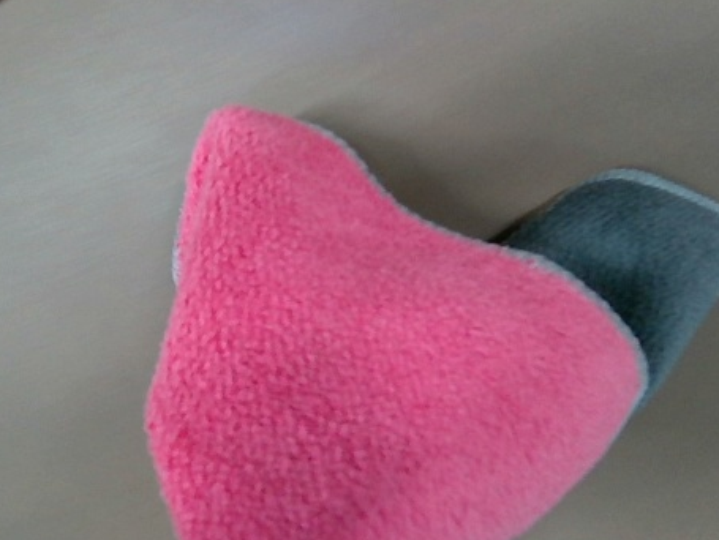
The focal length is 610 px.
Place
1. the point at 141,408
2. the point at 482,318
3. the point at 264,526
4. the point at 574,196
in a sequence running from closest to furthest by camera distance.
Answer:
the point at 264,526, the point at 482,318, the point at 574,196, the point at 141,408

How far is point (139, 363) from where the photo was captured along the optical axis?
206 mm

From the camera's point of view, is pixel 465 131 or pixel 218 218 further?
pixel 465 131

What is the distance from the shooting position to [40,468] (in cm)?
21.5

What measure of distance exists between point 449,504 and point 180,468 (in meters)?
0.049

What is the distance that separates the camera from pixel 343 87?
185 millimetres

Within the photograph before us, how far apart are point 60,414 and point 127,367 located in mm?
32

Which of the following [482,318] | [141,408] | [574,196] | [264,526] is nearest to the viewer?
[264,526]

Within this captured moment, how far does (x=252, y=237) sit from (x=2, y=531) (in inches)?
6.89

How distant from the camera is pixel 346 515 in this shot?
0.337 ft

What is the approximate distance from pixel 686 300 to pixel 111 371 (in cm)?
18.3

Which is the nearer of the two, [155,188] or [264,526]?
[264,526]

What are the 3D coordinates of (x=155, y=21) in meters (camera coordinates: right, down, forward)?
(-0.060, -0.073, 0.183)

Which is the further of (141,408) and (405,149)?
(141,408)

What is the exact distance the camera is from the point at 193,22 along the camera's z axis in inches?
7.19

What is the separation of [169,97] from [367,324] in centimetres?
10.5

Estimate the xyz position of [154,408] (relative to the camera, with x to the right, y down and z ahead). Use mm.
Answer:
(-39, 26, 114)

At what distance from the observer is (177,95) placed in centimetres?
18.7

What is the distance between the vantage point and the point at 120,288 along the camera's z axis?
200mm

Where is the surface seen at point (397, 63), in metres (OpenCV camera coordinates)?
(0.011, -0.060, 0.183)

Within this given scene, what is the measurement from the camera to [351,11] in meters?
0.180

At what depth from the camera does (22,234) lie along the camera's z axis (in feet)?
0.648
